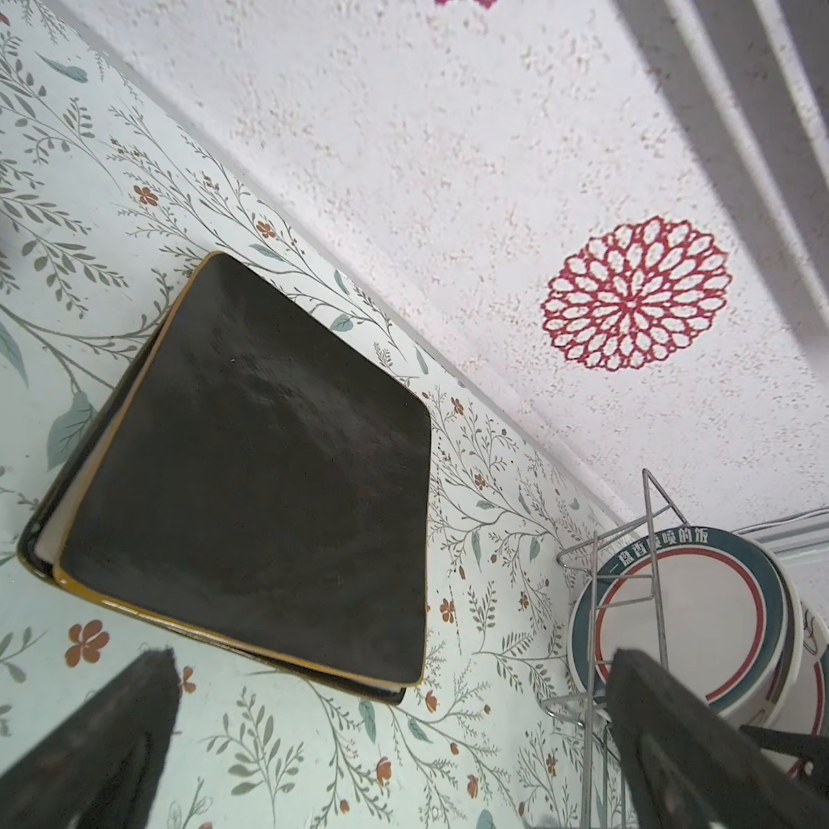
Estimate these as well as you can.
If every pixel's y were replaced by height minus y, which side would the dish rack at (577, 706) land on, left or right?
right

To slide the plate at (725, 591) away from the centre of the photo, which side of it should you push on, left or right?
left

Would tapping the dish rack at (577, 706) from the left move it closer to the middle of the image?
no

